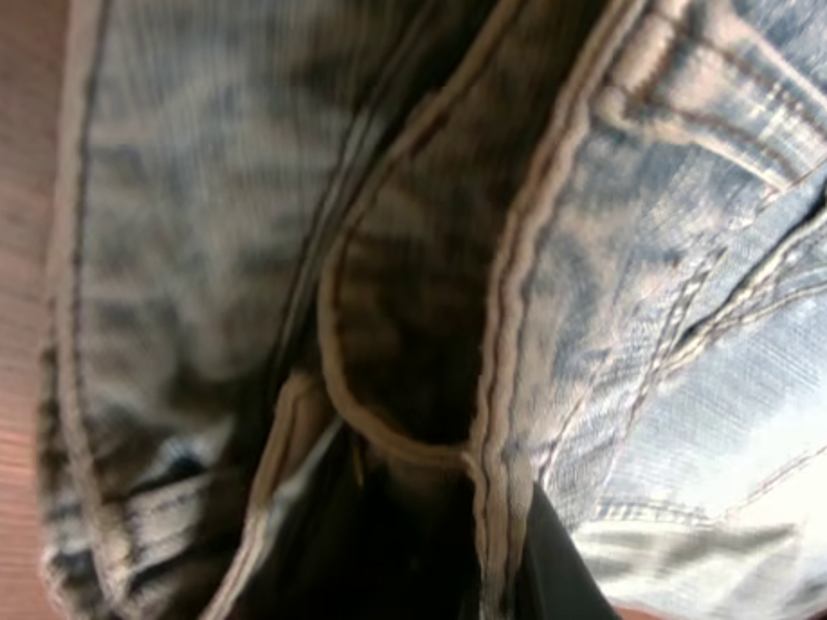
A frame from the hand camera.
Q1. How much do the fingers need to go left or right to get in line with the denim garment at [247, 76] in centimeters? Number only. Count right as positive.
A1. -4.1

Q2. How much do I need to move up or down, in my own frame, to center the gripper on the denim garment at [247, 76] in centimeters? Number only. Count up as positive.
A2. +6.3

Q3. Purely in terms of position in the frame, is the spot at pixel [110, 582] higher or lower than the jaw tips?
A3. lower

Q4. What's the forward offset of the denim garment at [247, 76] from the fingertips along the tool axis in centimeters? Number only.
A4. 3.2

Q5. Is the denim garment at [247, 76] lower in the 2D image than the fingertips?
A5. no

